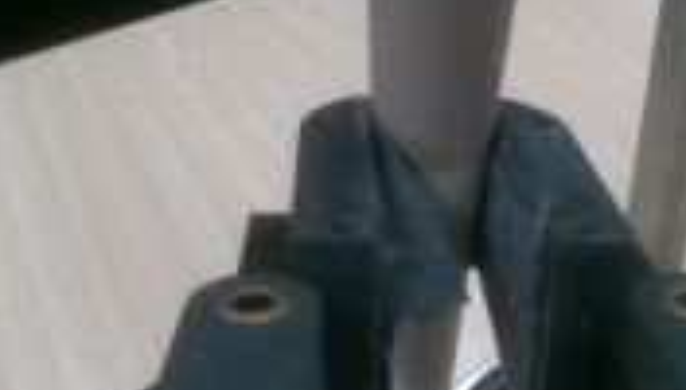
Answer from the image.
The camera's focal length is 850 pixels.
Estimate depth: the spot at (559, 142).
9.2 cm.
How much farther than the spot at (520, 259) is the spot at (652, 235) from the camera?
16.1 cm.
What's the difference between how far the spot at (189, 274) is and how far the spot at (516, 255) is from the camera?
36.5 cm.
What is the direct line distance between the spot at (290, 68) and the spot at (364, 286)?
50.7 cm.
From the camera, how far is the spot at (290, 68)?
57.4 cm.
